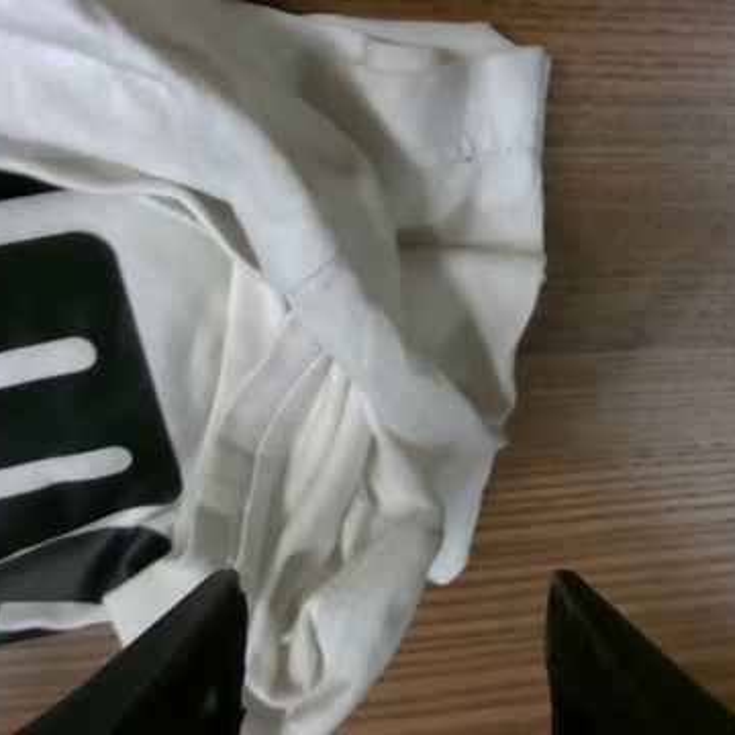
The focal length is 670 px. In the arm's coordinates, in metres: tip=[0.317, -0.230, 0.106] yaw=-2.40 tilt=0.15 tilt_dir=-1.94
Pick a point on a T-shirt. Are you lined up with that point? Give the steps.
T-shirt: at (143, 225)
Spot straight below the gripper: (357, 391)
Offset right in the picture ≈ -0.054 m
Offset up in the picture ≈ 0.036 m
Picture right, in the arm's axes = (cos(yaw), sin(yaw)) = (cos(-2.40), sin(-2.40)) = (-0.737, -0.675)
Picture up, in the arm's axes = (-sin(yaw), cos(yaw)) = (0.675, -0.737)
Move = offset right × picture right + offset up × picture up = -0.054 × (-0.737, -0.675) + 0.036 × (0.675, -0.737) = (0.064, 0.010) m
Target = tip + move = (0.317, -0.230) + (0.064, 0.010) = (0.381, -0.220) m
Distance to move = √(0.064² + 0.010²) = 0.065 m
Lined up (within 0.02 m)? 0.065 ≥ 0.02, so no
